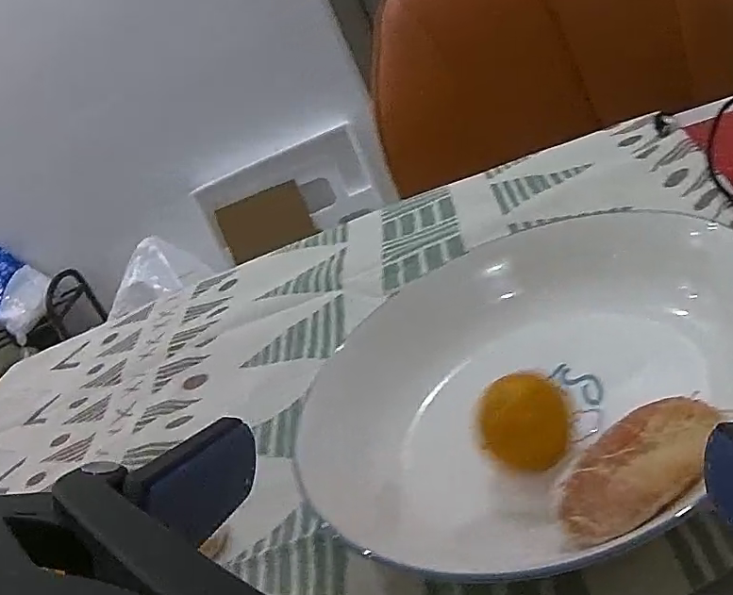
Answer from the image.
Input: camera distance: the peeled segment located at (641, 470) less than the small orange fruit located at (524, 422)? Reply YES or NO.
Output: YES
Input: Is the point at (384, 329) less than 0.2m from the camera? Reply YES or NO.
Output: NO
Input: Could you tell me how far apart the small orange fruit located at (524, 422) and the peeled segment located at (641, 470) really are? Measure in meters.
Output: The distance is about 0.049m.
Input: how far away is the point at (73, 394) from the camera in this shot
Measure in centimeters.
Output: About 53.2cm from the camera.
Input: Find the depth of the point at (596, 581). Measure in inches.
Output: That's 8.2in.
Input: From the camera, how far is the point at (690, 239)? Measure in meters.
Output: Approximately 0.281m.
